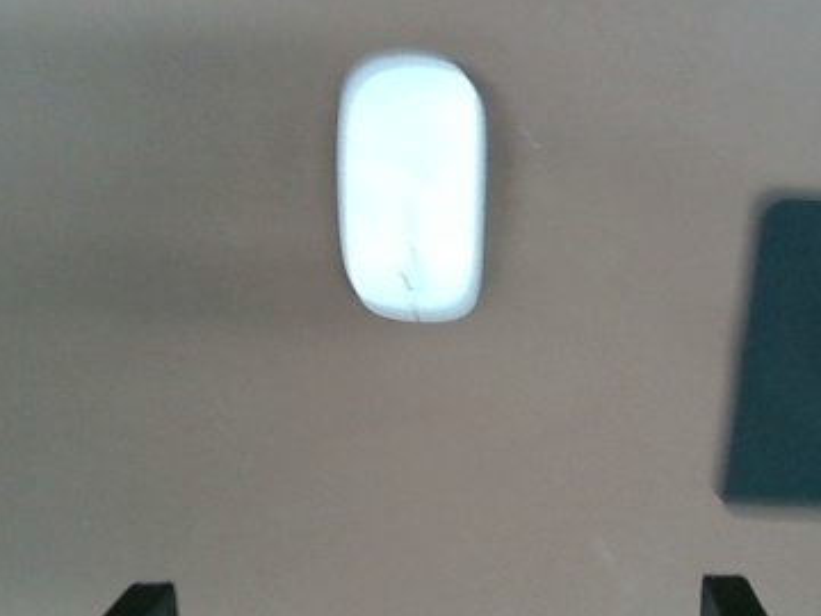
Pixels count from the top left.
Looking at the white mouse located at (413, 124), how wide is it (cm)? 6.3 cm
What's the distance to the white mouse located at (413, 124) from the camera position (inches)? 14.5 in
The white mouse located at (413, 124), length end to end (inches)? 4.6 in
